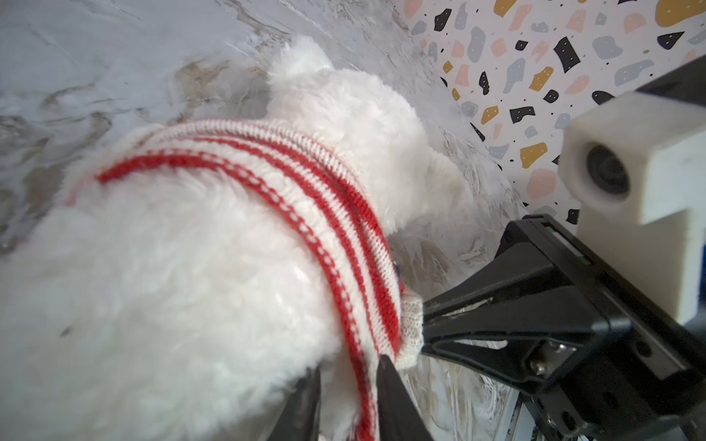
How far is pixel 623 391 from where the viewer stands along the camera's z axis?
10.7cm

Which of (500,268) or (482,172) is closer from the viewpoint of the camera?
(500,268)

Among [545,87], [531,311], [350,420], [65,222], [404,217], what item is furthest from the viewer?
[545,87]

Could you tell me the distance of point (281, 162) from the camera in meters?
0.084

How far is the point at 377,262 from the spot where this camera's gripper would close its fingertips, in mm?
42

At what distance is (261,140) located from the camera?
9.0 centimetres

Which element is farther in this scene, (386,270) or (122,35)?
(122,35)

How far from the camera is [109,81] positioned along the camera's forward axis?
165 millimetres

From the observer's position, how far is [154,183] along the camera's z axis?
7.2 centimetres

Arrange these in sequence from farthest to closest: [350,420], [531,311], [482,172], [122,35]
[482,172]
[122,35]
[531,311]
[350,420]

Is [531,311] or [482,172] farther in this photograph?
[482,172]

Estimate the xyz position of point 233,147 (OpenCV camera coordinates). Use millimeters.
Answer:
(-38, -26, 82)

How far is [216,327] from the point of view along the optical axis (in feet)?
0.215

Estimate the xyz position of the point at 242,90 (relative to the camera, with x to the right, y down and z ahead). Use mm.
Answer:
(-95, -119, 222)

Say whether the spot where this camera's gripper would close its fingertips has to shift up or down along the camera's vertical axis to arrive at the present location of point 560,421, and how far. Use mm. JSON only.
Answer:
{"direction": "down", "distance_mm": 40}

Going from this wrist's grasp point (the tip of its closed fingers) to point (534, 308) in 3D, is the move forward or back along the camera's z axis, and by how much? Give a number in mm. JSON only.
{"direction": "forward", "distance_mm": 20}

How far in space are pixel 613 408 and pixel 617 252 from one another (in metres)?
0.065

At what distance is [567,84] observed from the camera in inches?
18.58

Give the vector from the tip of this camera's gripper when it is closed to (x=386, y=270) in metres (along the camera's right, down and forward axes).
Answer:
(0.016, -0.036, 0.007)

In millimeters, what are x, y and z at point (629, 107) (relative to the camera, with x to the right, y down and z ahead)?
(91, -38, 80)

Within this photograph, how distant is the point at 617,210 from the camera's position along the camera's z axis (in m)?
0.086

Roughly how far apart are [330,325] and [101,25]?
257 millimetres

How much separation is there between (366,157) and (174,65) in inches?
7.13

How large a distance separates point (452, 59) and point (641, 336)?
0.637 meters

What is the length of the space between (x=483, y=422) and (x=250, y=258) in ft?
0.870

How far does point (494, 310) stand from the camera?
12.0cm

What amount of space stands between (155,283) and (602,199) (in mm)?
148
